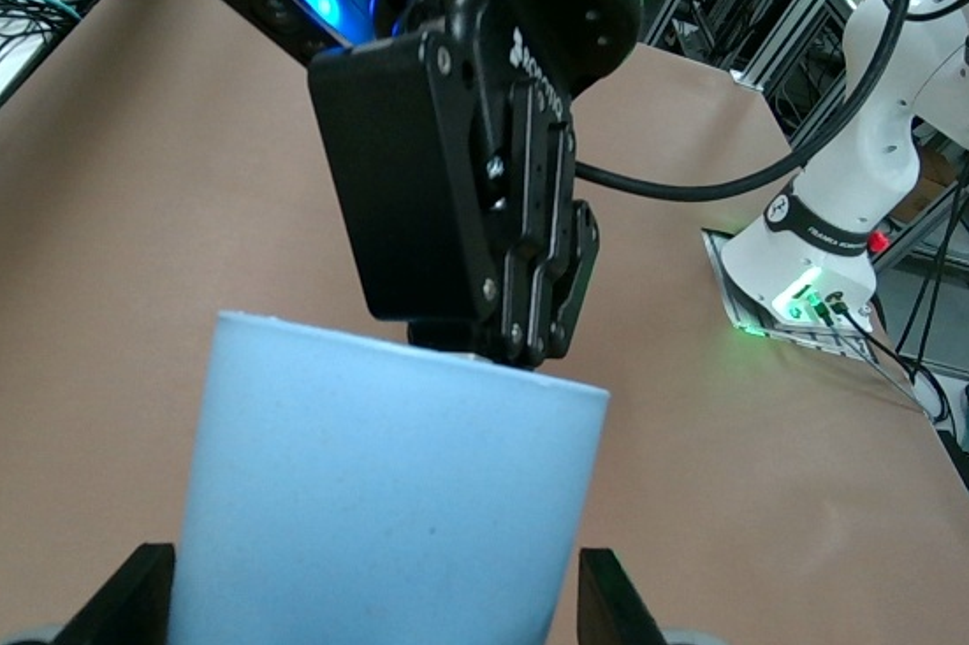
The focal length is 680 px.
fingertip move to the cup near (382, 538): 0.1 inches right / 0.9 inches up / 1.6 inches back.
